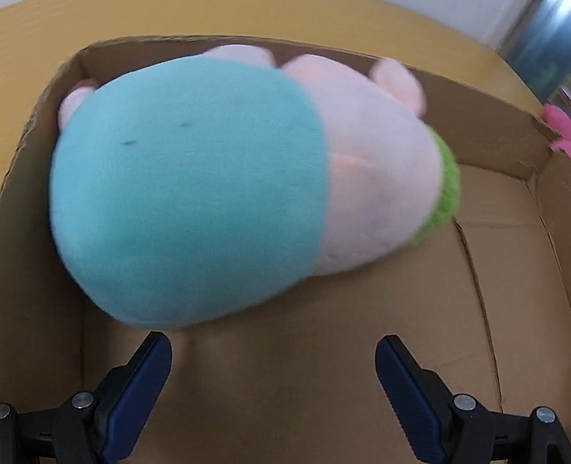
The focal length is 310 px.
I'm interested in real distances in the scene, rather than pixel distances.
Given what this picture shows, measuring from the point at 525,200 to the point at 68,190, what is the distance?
40.4 cm

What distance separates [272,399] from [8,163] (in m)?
0.259

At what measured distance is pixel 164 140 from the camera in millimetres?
85

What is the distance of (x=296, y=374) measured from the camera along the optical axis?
152 mm

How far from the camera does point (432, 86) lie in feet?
0.621

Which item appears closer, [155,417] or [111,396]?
[111,396]

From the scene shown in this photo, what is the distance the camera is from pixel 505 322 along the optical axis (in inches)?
7.85

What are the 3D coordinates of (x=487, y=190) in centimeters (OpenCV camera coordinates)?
(20.3, -4.4, 26.8)

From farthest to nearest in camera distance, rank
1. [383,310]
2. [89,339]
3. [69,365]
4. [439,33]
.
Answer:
1. [439,33]
2. [383,310]
3. [89,339]
4. [69,365]

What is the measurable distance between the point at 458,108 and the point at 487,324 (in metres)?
0.168

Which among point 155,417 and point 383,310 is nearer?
point 155,417

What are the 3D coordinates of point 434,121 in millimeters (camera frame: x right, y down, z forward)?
(117, -88, 217)

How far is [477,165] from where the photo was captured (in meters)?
0.277

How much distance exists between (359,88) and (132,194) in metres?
0.102

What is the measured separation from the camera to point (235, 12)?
1.140 ft

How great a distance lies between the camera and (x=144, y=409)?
0.078 meters

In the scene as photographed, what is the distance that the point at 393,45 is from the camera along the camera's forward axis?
405 mm
